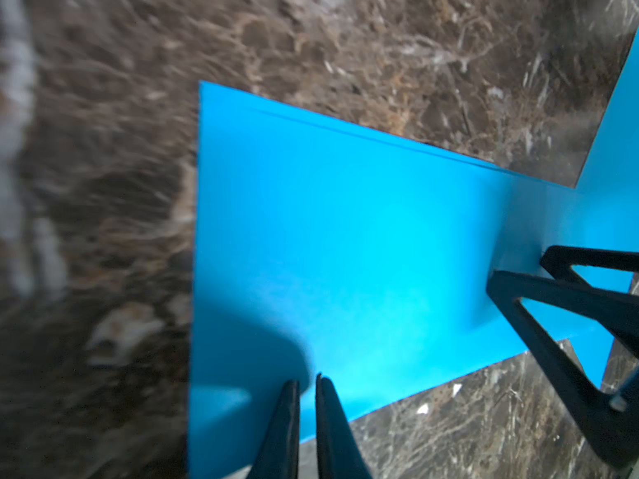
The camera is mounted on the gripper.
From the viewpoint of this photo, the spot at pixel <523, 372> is 0.20 meters away.
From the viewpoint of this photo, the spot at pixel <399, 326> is 0.12 meters away.
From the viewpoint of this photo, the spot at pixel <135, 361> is 0.07 meters away.
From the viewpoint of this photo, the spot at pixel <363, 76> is 0.10 meters away.
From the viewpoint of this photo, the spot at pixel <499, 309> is 0.17 meters away.
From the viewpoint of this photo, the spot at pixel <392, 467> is 0.13 meters away.
